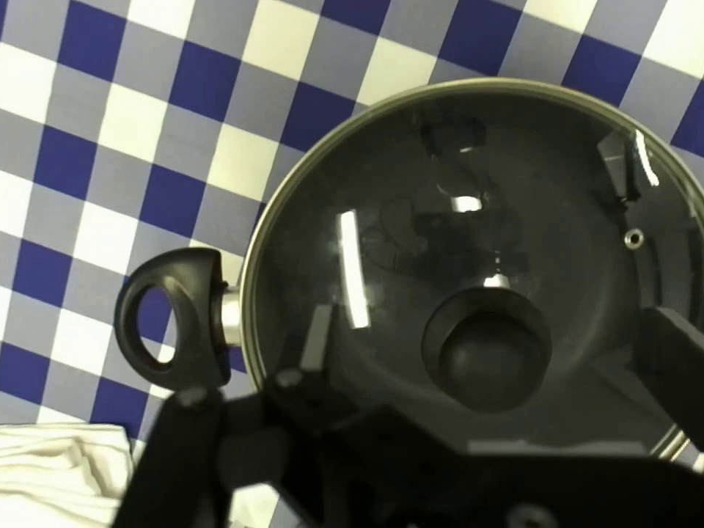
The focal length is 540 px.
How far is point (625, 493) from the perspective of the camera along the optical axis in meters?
0.09

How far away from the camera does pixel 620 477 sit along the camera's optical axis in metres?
0.09

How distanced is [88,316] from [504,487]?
409 millimetres

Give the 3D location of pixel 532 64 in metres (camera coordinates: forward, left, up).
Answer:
(0.338, -0.115, 0.127)

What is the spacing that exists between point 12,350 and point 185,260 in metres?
0.24

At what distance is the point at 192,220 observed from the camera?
393 mm

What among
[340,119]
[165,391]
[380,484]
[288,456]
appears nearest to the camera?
[380,484]

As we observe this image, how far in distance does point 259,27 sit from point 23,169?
20.0cm

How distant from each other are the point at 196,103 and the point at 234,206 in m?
0.07

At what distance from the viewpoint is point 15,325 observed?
1.418ft

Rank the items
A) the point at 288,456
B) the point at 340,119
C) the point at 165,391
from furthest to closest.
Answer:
the point at 165,391
the point at 340,119
the point at 288,456

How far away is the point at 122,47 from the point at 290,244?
209 mm

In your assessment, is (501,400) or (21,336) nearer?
(501,400)

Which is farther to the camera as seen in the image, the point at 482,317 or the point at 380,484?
the point at 482,317

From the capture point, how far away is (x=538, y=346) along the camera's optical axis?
0.22m

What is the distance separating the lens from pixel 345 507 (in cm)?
9.7

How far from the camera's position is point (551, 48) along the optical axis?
0.34 meters

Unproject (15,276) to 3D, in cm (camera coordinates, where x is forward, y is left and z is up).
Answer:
(42.2, 25.3, -0.9)

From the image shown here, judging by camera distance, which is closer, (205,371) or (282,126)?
(205,371)

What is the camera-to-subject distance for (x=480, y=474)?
82mm

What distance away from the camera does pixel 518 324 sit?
0.734ft

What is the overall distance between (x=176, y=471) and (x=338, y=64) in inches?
12.29

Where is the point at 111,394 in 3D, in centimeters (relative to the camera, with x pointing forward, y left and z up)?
(43.6, 18.9, -10.3)
